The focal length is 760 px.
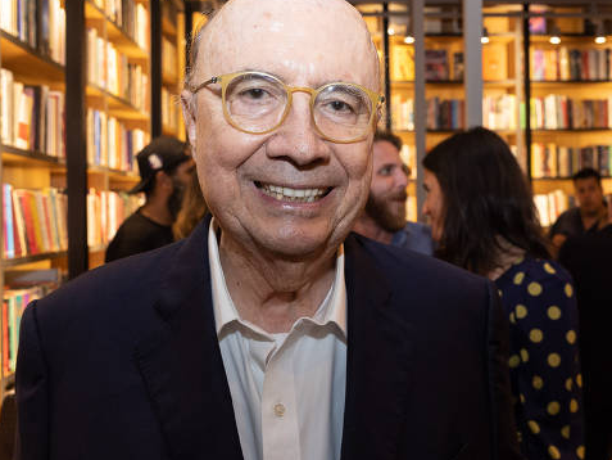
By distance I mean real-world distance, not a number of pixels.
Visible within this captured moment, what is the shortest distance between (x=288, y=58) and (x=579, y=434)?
1.48 metres

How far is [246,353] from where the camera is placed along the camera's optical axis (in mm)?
1086

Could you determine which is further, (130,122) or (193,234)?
(130,122)

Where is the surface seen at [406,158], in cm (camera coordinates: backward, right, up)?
(-736, 98, 70)

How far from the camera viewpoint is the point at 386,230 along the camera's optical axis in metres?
2.91

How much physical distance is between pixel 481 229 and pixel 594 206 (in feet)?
13.4

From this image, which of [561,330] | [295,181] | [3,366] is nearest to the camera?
[295,181]

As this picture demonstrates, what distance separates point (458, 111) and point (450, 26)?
0.88m

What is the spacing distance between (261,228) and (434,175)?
144 cm

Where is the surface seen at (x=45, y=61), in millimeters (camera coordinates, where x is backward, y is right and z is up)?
(-3406, -1173, 761)

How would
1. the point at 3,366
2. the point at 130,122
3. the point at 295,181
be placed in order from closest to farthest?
the point at 295,181 < the point at 3,366 < the point at 130,122

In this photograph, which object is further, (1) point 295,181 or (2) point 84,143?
(2) point 84,143

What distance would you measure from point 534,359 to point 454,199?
0.51m

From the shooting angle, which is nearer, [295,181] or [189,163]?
[295,181]

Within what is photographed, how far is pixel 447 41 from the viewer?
25.4 ft

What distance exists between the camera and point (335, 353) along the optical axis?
3.63ft

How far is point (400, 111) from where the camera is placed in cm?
740

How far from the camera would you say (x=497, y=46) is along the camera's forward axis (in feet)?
24.9

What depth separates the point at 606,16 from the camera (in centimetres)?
730

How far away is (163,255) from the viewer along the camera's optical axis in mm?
1096

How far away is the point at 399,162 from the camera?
2859mm

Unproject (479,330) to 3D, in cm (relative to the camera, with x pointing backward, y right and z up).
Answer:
(-110, 25, -15)

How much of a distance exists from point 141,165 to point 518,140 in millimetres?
4852
